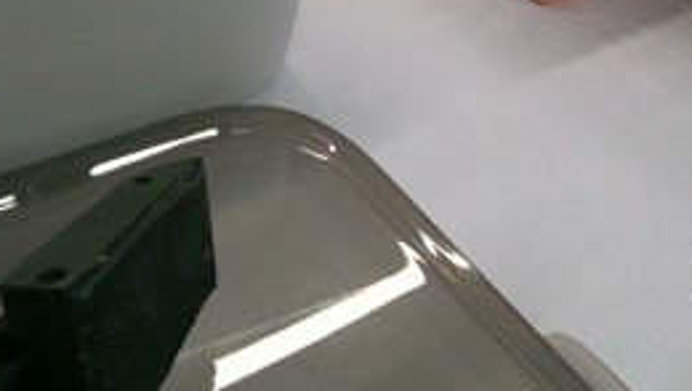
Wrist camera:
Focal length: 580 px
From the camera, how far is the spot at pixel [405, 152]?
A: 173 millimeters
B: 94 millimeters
A
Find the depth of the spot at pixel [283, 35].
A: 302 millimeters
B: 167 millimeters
B
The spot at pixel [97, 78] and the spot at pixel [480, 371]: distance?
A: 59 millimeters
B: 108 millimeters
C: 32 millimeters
B
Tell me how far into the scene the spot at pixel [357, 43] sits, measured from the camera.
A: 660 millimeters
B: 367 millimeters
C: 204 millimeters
C
